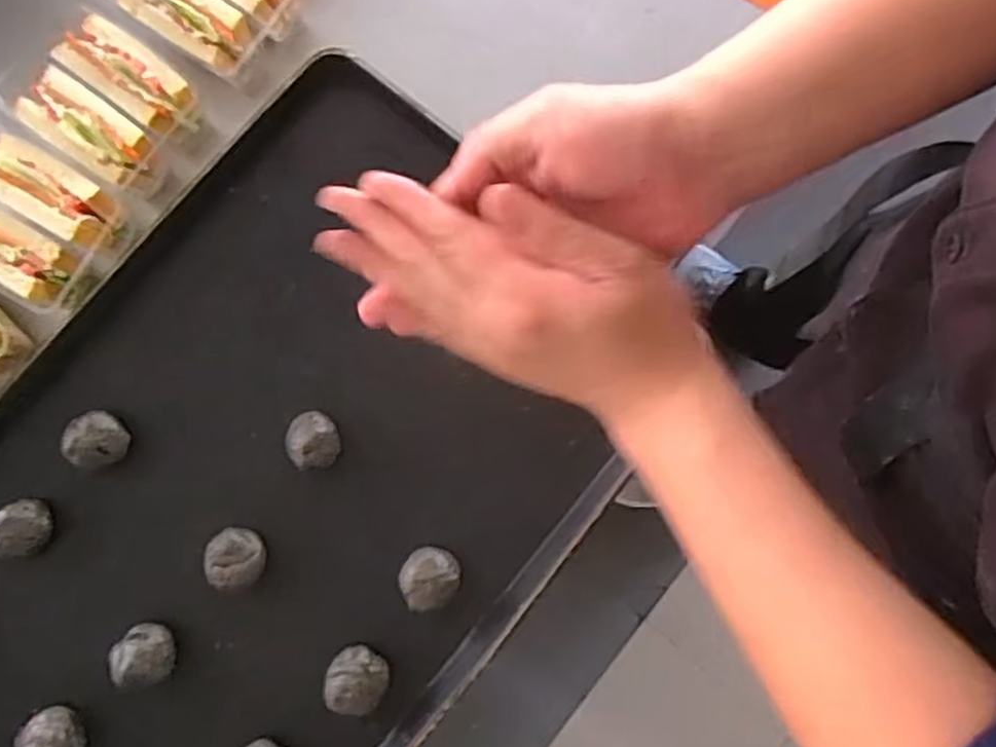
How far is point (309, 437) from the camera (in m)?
0.582
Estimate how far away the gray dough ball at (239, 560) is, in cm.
58.6
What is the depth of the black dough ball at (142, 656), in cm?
57.5
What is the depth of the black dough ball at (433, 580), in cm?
57.8
